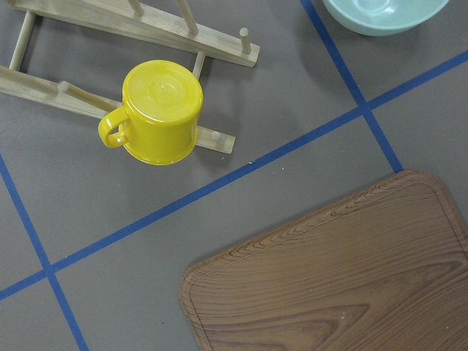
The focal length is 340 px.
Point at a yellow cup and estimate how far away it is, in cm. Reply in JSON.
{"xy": [156, 118], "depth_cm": 27.0}
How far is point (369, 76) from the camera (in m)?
0.370
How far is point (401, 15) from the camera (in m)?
0.343
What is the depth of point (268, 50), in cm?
38.0
